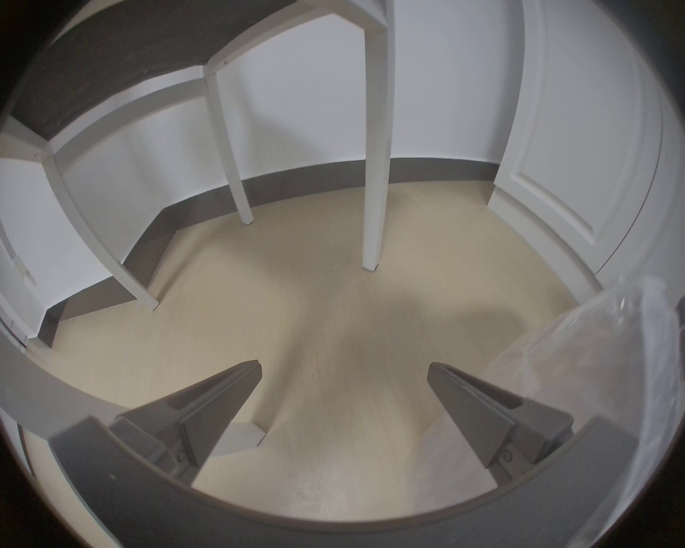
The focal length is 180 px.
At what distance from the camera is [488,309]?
28.0cm

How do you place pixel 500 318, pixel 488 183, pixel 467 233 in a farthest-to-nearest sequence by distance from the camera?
pixel 488 183, pixel 467 233, pixel 500 318

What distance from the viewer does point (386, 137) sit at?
0.18 meters

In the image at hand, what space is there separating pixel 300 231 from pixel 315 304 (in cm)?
21.6

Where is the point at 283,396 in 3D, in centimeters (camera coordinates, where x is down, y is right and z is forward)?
(16.3, -7.9, 21.4)

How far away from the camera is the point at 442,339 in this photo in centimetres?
25.6

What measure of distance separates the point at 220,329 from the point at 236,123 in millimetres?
500

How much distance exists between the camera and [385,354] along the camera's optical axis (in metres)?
0.25

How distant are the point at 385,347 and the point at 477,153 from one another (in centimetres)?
83.6

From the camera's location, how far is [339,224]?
45.2 centimetres

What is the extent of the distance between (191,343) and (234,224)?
13.91 inches

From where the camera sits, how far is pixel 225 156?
0.33m

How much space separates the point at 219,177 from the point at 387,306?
1.860 ft

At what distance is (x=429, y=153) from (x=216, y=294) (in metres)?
0.77

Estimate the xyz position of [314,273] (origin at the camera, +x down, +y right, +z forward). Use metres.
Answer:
(-0.002, -0.053, 0.352)

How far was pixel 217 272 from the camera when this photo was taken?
0.37 m

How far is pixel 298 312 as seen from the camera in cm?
29.8

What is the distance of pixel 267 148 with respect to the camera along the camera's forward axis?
430mm

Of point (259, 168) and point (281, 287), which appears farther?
point (259, 168)

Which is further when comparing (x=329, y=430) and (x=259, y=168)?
(x=259, y=168)

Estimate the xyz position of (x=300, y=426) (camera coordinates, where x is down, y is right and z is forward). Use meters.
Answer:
(0.192, -0.052, 0.188)

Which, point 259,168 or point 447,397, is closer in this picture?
point 447,397

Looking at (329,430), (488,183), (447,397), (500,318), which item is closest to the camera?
(447,397)
